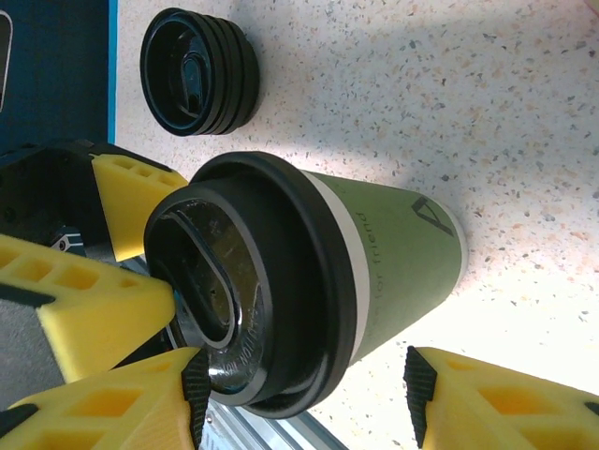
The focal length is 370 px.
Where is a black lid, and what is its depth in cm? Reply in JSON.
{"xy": [246, 241], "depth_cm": 9.4}
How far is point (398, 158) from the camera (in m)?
0.206
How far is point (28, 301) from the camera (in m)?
0.097
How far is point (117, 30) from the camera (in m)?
0.544
